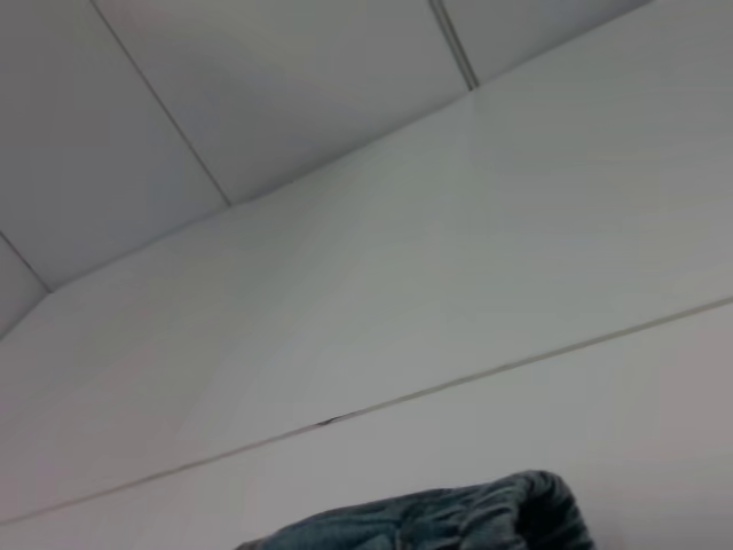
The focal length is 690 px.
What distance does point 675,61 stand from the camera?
0.64 metres

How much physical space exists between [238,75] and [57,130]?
11.02 inches

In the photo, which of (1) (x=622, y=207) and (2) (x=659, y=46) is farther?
(2) (x=659, y=46)

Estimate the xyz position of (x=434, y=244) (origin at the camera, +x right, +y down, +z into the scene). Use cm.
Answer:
(5.1, -2.7, 58.0)

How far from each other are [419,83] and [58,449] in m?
0.56

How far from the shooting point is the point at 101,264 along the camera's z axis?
1070mm

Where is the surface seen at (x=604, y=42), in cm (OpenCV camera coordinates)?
(25.6, -25.9, 77.6)

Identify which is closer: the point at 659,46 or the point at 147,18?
the point at 659,46

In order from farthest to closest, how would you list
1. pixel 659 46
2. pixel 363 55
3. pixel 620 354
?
pixel 363 55 > pixel 659 46 > pixel 620 354

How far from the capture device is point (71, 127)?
3.104 ft

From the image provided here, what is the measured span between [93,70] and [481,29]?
1.613 feet

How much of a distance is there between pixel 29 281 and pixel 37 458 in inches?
21.63

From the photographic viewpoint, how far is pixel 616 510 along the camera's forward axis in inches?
11.12

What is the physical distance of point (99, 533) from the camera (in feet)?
1.56

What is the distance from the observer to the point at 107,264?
107.3 centimetres

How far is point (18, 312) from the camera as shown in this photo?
3.551 feet

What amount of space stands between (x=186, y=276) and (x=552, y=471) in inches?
25.35

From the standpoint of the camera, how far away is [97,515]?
1.630 feet

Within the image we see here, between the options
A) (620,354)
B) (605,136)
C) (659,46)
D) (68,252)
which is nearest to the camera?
(620,354)

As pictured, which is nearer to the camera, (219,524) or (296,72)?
(219,524)

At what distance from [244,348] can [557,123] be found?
1.170 feet

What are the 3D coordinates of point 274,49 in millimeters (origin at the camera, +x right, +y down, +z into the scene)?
(-120, -274, 843)

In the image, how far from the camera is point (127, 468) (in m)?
0.53
